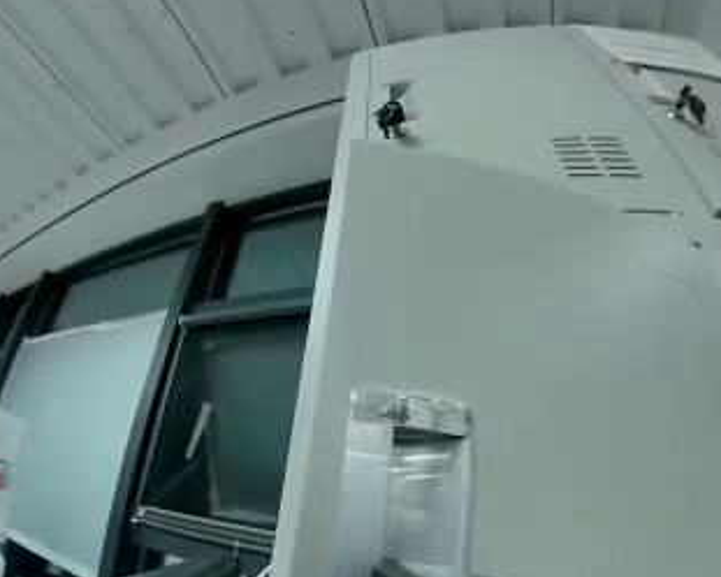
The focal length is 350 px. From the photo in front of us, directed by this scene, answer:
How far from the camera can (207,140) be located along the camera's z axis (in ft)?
5.11

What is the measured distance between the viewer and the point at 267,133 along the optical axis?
4.845ft

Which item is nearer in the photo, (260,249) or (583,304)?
(583,304)

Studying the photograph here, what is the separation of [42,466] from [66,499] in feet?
1.04

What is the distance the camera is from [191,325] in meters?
1.29

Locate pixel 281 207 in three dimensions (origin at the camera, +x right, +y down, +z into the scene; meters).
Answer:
(-0.376, -0.407, 1.735)

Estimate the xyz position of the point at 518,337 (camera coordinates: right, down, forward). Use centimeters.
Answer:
(9.3, 2.5, 20.0)

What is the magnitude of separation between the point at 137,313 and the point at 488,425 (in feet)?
6.14

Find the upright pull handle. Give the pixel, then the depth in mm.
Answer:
[360,541], 90 mm

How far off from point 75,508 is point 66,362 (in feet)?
2.90

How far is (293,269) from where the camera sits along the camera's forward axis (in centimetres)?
155.1

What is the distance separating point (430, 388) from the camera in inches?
7.63

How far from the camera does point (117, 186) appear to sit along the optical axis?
1.68 meters

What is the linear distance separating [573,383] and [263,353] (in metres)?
1.23

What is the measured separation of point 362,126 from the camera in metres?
0.40

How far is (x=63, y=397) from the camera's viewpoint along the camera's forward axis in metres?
1.37
